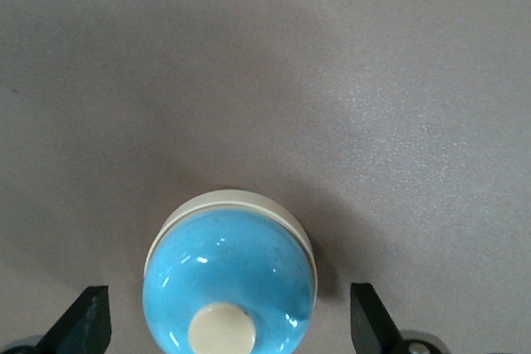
**Question:** How far are the gripper fingertips from the glossy blue dome-shaped bell at (229,300), in mm? Digits only.
**Answer:** 45

